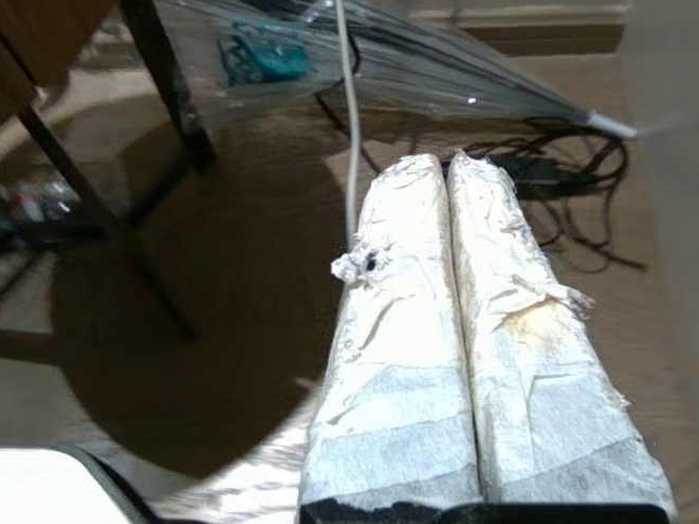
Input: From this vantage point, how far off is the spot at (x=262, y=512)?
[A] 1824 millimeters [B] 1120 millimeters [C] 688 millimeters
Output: C
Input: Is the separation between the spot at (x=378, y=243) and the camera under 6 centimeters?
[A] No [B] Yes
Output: A
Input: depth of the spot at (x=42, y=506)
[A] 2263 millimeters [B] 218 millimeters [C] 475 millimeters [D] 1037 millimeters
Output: C
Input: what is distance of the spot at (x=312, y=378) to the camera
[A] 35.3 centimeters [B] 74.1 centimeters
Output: B
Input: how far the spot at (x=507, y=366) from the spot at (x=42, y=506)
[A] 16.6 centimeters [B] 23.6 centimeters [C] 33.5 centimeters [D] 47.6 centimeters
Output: D
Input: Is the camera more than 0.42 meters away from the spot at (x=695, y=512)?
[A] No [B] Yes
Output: B
